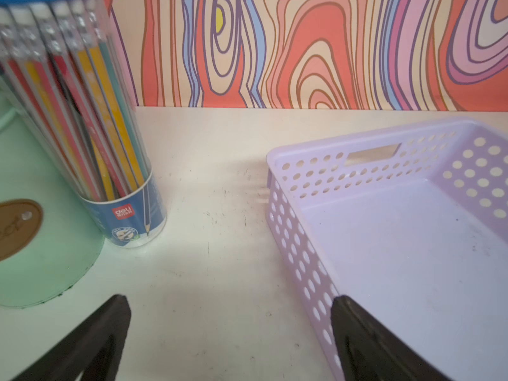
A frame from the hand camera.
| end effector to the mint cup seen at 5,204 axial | 52 millimeters |
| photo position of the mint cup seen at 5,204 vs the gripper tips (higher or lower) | higher |
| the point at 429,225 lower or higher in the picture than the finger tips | higher |
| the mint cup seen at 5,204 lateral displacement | left: 139 millimeters |
